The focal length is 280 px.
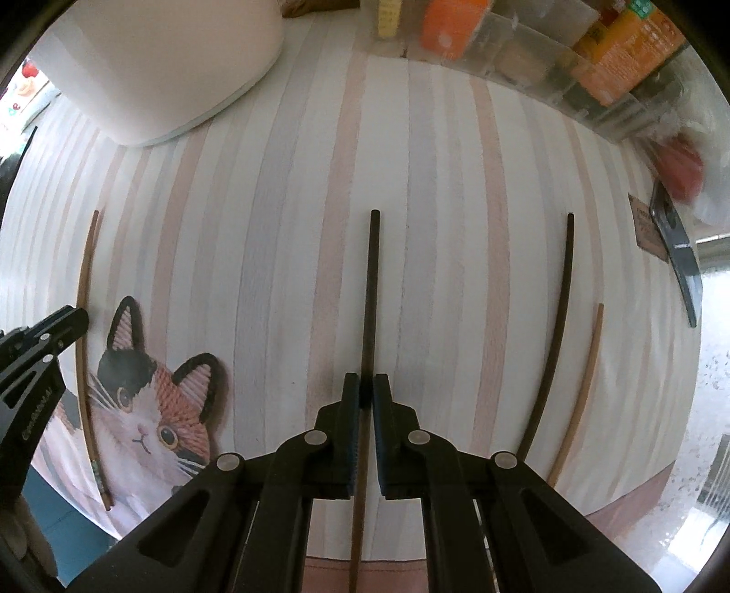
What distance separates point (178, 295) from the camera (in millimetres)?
141

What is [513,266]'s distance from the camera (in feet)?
0.512

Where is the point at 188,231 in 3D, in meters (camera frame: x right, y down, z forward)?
(-0.108, -0.048, 0.143)

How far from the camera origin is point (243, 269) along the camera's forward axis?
0.145 meters

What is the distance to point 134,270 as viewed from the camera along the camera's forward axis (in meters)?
0.139

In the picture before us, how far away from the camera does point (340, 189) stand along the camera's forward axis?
0.150m

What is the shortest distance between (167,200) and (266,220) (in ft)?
0.258

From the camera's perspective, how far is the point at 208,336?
0.142 m

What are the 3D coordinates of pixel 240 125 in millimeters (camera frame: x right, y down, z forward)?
(-84, -124, 146)

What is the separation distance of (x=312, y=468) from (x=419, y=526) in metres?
0.138

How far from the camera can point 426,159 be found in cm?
15.5

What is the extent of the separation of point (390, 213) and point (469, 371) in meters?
0.100

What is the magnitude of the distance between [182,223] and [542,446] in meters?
0.282

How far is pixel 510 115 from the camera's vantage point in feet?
0.520

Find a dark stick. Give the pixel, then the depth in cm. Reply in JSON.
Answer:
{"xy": [372, 283], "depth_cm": 14.3}
